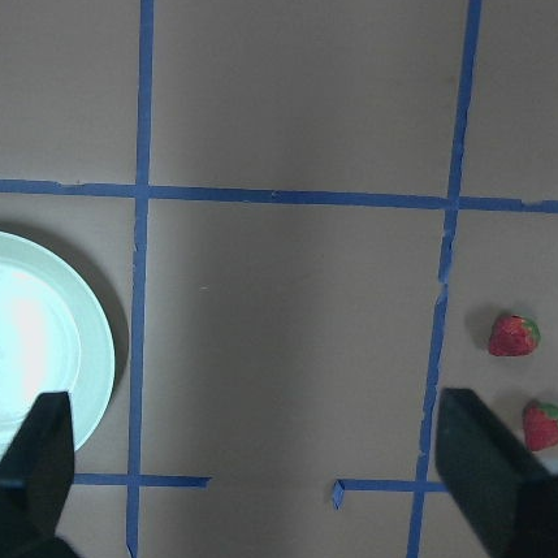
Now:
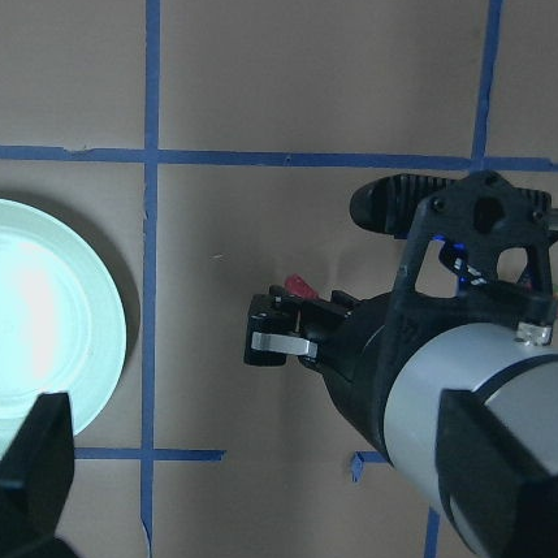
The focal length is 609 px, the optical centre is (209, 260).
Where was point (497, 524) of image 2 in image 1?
on the gripper
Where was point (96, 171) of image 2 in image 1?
[89, 204]
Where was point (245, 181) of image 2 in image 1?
[231, 216]
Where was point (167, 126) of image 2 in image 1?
[157, 163]
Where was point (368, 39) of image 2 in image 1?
[350, 85]
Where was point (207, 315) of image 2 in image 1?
[194, 344]
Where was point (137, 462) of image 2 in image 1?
[123, 488]
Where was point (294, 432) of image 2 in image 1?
[277, 459]
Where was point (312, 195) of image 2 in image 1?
[296, 231]
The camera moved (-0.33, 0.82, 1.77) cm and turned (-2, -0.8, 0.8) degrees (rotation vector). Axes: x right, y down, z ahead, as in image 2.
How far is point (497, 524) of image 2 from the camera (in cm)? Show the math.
Same point in image 1: it moves with the camera, so can't triangulate
Depth ≈ 11.4 cm
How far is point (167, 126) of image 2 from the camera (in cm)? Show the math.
Same point in image 1: (157, 163)
Lens distortion: small
Without the rotation = (157, 163) rotated by (2, 0.8, -0.8) degrees = (164, 142)
Disparity in y = 142 - 126 = 16 px
Pixels from centre = 142 - 260 = -118 px
Depth = (focal length × move down - pixels from centre × move ahead) / disparity = (609 × 0.82 - (-118) × 1.77) / 16 = (499.38 - (-208.86)) / 16 = 708.24 / 16 = 44.3 cm
